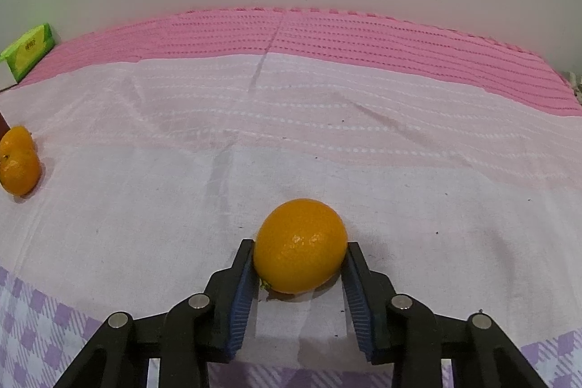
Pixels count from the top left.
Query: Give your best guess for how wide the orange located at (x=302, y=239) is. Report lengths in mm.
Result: Roughly 33 millimetres
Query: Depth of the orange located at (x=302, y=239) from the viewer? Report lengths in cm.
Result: Roughly 9.4 centimetres
